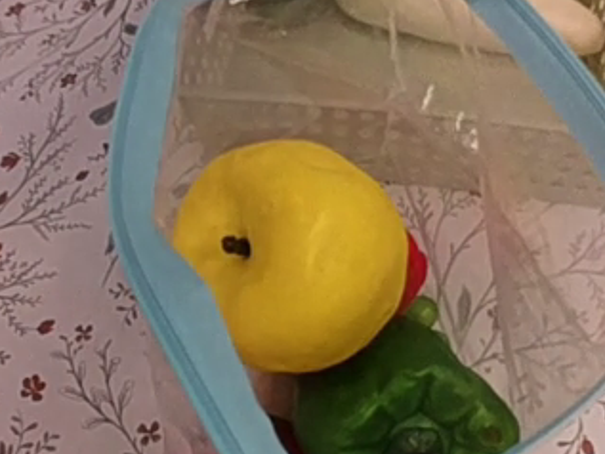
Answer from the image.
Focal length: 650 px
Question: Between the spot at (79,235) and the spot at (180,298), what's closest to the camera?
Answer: Closer: the spot at (180,298)

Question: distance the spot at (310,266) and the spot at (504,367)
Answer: Somewhere around 19.6 centimetres.

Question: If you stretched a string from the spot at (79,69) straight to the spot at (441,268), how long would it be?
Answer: 31.5 centimetres or so.

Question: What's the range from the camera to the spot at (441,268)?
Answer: About 37.6 centimetres from the camera.

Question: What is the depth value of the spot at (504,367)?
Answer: Depth: 33.2 centimetres.

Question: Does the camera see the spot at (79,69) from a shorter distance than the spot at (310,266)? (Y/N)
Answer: N

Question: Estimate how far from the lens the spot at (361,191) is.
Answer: 19.4 centimetres.

